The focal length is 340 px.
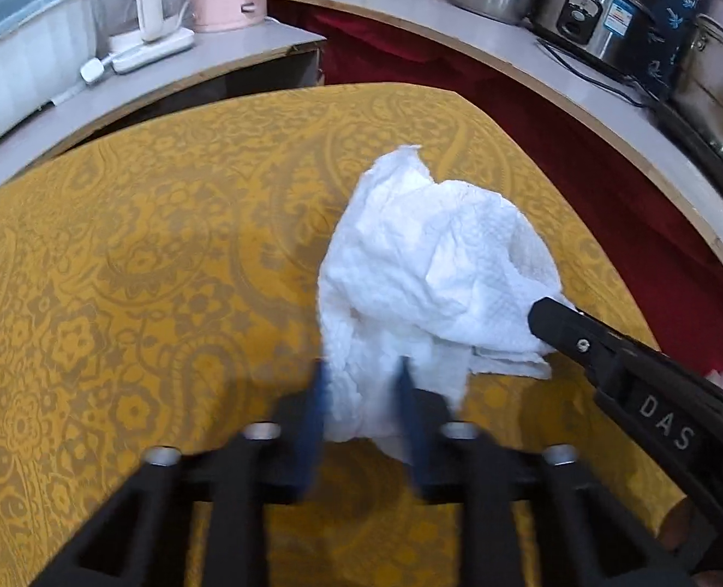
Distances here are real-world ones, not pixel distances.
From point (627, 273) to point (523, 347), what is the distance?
43.4 centimetres

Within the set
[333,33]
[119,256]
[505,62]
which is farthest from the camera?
[333,33]

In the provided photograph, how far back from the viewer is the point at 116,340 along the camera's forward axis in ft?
0.41

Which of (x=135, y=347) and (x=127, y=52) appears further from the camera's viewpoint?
(x=127, y=52)

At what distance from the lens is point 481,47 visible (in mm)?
307

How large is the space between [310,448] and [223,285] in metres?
0.10

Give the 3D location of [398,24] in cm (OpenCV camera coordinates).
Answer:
(5.0, -36.4, 34.6)

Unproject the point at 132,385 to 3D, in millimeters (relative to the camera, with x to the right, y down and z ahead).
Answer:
(-97, 40, 115)

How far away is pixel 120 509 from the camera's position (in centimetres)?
4.6

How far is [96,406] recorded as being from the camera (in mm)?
107

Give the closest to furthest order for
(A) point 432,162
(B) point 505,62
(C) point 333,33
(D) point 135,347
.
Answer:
1. (D) point 135,347
2. (A) point 432,162
3. (B) point 505,62
4. (C) point 333,33

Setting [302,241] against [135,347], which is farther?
[302,241]

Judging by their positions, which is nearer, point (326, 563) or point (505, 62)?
point (326, 563)

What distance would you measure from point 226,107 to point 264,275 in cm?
16.8

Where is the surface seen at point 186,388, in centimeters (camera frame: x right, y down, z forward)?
(-7.0, 3.9, 11.9)

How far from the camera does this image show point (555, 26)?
0.39 m

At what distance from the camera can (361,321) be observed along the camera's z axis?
11.7 centimetres

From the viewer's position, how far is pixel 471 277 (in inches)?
4.65

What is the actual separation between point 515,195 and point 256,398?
0.20m

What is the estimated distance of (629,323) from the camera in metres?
0.16

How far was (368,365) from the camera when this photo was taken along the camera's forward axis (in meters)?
0.11

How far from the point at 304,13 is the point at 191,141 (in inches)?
18.96

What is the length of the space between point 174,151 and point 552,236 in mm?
259
